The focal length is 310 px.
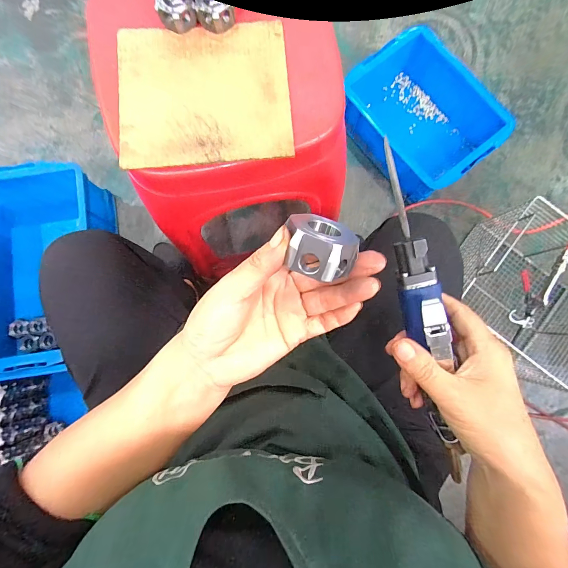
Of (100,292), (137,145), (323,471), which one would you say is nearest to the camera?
(323,471)

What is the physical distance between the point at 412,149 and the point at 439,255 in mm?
642

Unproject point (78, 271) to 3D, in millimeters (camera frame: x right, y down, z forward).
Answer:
(-259, -16, 394)

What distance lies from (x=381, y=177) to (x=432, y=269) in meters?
0.744

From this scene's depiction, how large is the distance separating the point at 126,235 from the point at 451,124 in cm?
99.1

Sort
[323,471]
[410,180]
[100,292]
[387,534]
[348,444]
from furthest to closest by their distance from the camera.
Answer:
1. [410,180]
2. [100,292]
3. [348,444]
4. [323,471]
5. [387,534]

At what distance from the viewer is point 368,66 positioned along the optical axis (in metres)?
0.794

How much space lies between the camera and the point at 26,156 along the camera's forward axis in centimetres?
91.2

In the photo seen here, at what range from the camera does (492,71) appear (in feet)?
3.084

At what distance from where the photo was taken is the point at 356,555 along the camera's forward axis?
0.181 m

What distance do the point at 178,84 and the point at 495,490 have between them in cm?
50.3

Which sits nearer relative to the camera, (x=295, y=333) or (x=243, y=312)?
(x=243, y=312)

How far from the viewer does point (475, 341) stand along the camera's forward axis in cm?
23.3

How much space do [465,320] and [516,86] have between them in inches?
42.80

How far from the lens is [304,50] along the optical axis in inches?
14.75

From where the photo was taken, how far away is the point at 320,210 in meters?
0.554

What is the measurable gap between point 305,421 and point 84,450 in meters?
0.196

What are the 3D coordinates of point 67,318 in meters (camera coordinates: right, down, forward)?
(-0.268, 0.043, 0.387)

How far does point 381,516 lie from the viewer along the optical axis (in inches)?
8.28

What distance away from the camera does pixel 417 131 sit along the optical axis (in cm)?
90.8

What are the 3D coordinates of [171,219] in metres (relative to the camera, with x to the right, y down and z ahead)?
(-0.171, -0.099, 0.476)

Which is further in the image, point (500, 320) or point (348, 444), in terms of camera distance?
point (500, 320)
